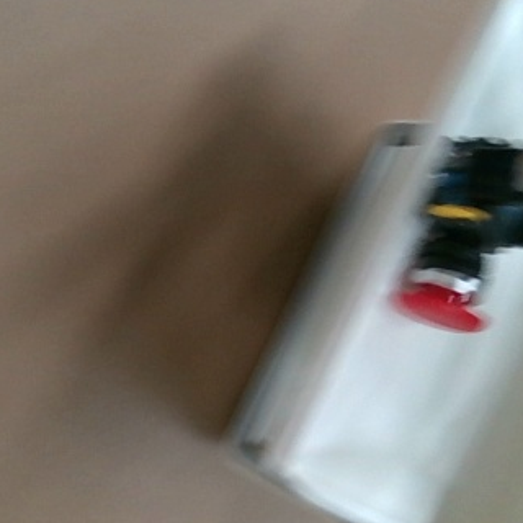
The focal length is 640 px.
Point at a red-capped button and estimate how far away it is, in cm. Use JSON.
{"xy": [432, 303], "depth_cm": 32.2}
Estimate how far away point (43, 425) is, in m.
0.340
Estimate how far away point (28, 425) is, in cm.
33.4
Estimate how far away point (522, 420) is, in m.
0.380
